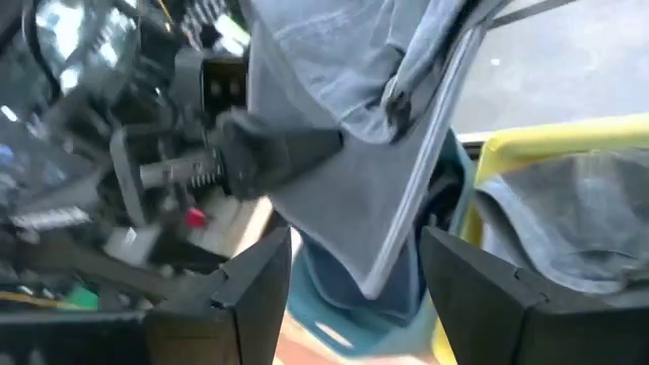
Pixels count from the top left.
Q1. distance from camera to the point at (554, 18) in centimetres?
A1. 151.2cm.

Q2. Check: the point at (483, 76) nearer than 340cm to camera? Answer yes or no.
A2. Yes.

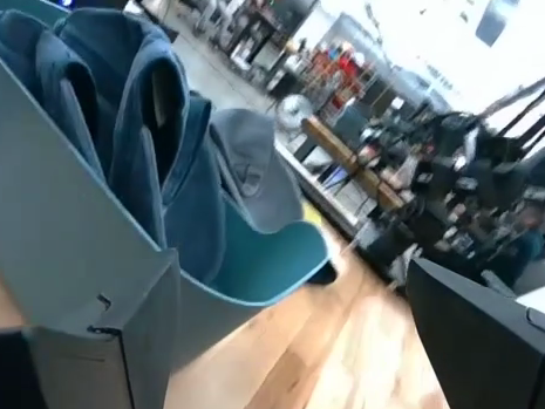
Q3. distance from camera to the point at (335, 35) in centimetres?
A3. 477.6cm.

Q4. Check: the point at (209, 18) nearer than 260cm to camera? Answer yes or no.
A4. No.

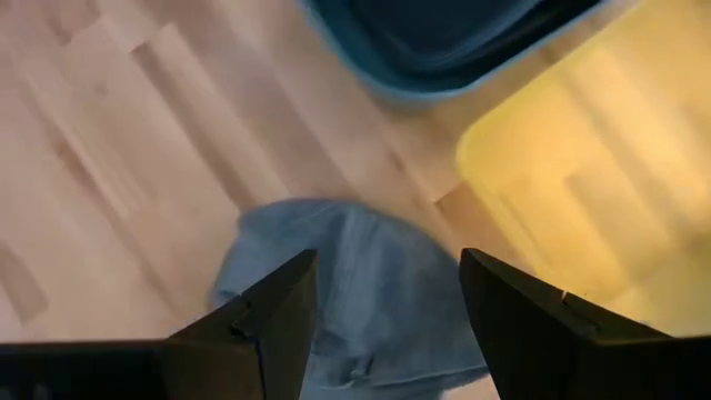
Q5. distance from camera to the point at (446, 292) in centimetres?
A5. 25.3cm.

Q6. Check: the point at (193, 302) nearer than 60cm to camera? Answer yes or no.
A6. Yes.

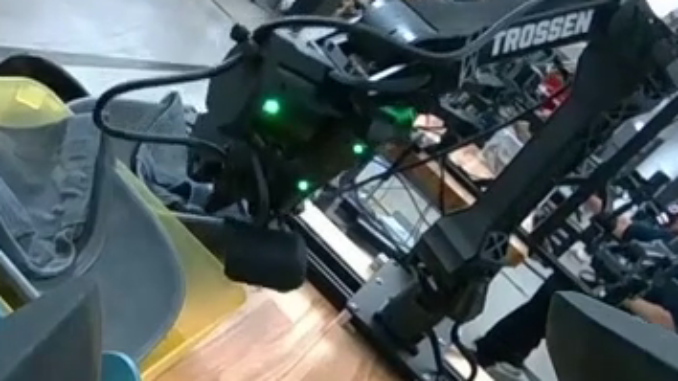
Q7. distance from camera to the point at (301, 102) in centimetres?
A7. 42.2cm.

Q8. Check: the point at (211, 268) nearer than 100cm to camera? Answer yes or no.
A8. Yes.

